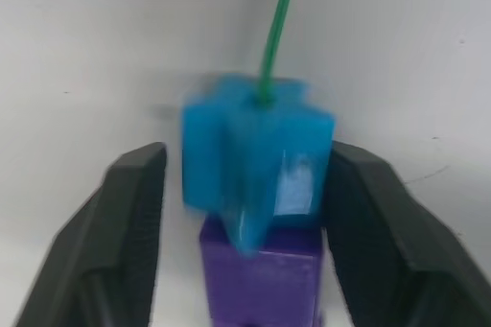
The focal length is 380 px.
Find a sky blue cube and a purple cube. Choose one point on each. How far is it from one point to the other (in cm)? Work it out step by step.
Sky blue cube: pixel (254, 151), depth ≈ 7.5 cm
Purple cube: pixel (263, 277), depth ≈ 8.6 cm
Offset in the image plane ≈ 3.0 cm
Depth offset = 8.6 − 7.5 = 1.1 cm
Total distance = √(offset in the image plane² + depth offset²) = √(3.0² + 1.1²) = 3.2 cm
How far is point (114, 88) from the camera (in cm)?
10.4
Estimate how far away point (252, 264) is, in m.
0.09
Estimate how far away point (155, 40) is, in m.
0.10
